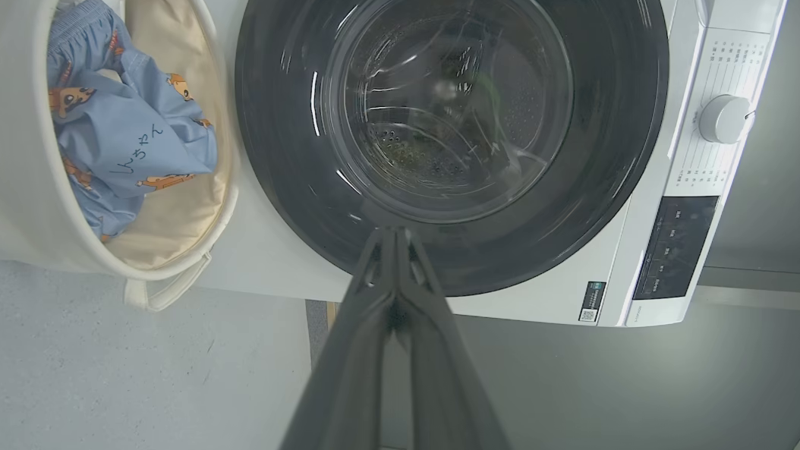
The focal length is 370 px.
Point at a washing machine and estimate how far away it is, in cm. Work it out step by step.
Pixel: (499, 81)
Opposite edges: (235, 100), (747, 132)
Span in pixels = sqrt((747 - 235)**2 + (132 - 100)**2) = 513 px
True span ~ 58.9 cm
Distance = focal length * true span / span in pixels = 370 * 58.9 / 513 = 42.5 cm
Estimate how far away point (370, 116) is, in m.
0.493
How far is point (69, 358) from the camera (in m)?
0.478
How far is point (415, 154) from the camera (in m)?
0.498
